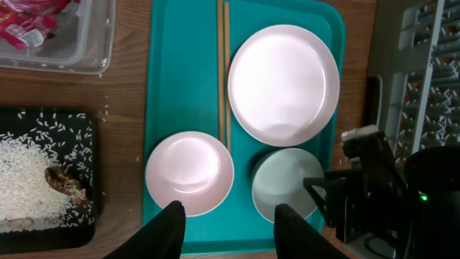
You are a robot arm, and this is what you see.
Calculate the tool-frame translation, excluding approach, that aligns the gripper with the teal tray at (231, 230).

0 mm right, then 249 mm down

Which is in closer range of the fingertips, the bowl at (290, 165) or the black tray at (61, 237)?

the bowl

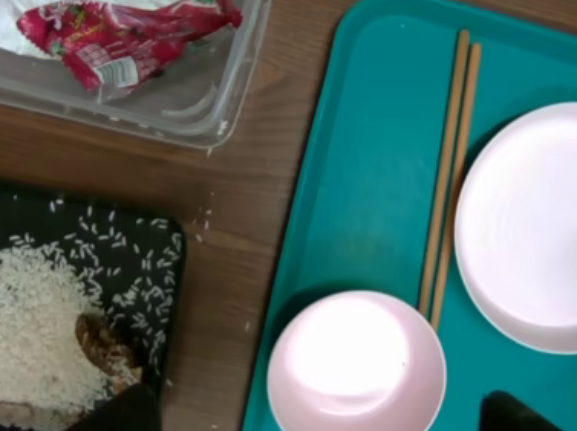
Calculate the tool-frame translation, excluding approach, that aligns the gripper with the red wrapper at (114, 42).

123 mm left, then 46 mm up

Which is in closer range of the fingertips, the white plate at (573, 211) or the teal tray at (358, 217)?

the teal tray

